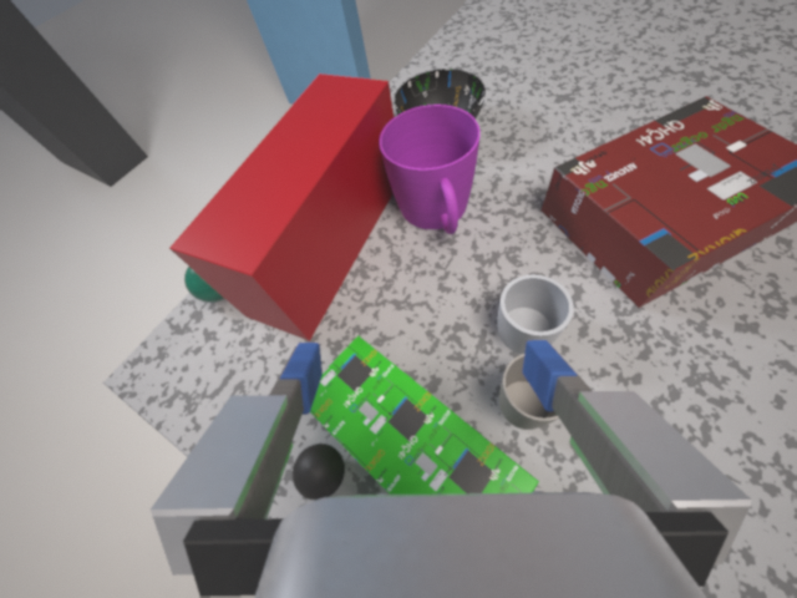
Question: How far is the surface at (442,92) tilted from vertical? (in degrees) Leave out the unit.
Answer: 30

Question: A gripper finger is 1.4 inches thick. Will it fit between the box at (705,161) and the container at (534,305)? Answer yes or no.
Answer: yes

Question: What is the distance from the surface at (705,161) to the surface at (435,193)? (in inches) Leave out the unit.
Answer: 9.6

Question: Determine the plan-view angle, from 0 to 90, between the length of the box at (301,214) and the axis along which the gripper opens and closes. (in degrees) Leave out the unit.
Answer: 66

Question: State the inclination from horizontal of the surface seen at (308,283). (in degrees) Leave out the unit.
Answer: 90

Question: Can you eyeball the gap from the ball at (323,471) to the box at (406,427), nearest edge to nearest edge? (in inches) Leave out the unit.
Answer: 0.3

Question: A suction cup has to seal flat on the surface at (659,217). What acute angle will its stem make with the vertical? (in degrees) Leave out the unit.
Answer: 0

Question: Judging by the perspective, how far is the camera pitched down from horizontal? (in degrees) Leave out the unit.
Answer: 59

